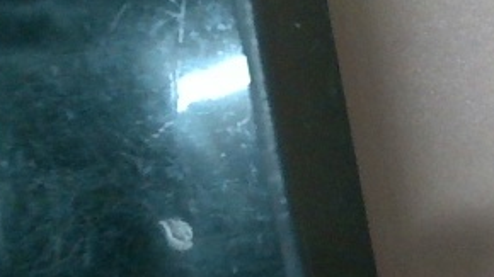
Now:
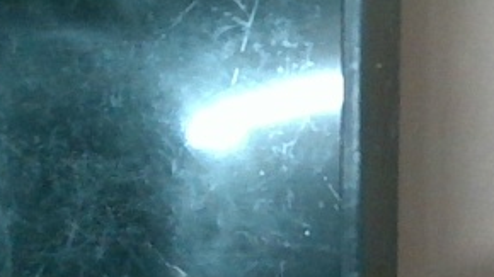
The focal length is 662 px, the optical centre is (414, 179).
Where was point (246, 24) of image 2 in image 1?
moved
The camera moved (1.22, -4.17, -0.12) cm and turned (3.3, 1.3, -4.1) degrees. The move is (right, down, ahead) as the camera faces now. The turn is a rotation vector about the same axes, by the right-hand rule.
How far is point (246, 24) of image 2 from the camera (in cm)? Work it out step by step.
Match in image 1: it moved, so can't triangulate
Estimated depth ≈ 21.7 cm
